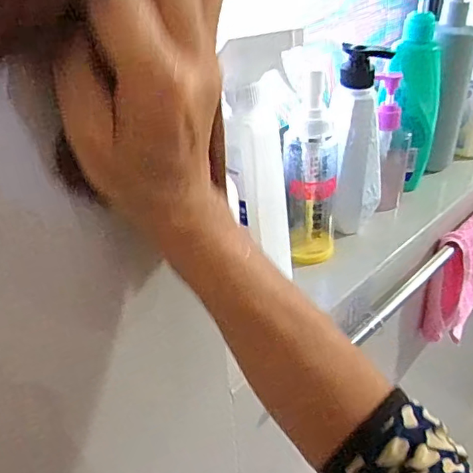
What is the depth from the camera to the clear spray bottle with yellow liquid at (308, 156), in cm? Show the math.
Edge pixels: (311, 71), (310, 265)
Actual span across the line of sight: about 20.0 cm
Span in the image = sqrt((311 - 310)^2 + (265 - 71)^2) = 194 px
Focal length: about 530 px
Distance from the camera = focal length * actual span / span in the image = 530 * 20.0 / 194 = 54.6 cm
